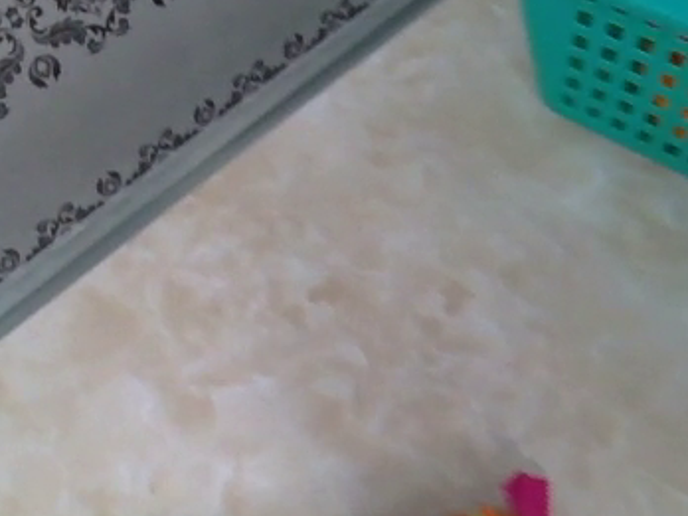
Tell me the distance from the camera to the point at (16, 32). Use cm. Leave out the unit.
28.3

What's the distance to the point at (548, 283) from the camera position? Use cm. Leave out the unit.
29.3

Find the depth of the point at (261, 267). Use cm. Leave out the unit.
30.3

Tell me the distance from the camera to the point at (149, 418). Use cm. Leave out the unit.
27.6

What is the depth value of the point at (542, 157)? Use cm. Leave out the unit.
32.0

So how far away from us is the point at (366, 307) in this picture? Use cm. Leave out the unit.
29.2

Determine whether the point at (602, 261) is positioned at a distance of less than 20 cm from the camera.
no

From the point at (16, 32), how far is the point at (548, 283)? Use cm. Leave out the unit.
21.6

